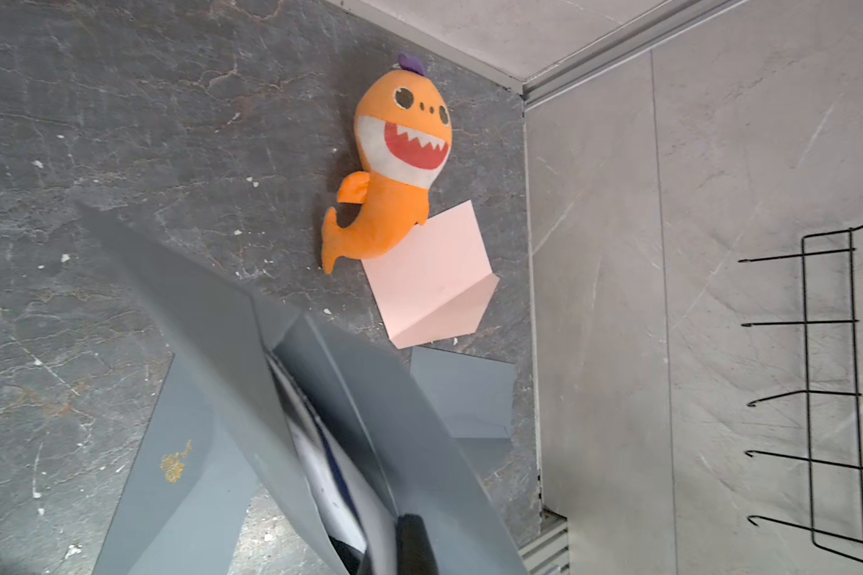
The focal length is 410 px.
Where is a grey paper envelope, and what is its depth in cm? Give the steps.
Position in the image: (173, 534)
Edge pixels: (128, 477), (243, 520)
Apparent size = √((243 - 128)² + (520 - 477)²) = 123 px
Real size ≈ 11.0 cm
Distance = focal length · real size / apparent size = 410 · 11.0 / 123 = 36.7 cm
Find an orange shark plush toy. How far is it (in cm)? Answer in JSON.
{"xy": [401, 117], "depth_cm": 43.3}
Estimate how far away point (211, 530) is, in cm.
38.4
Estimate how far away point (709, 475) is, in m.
0.57
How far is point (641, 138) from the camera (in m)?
0.63
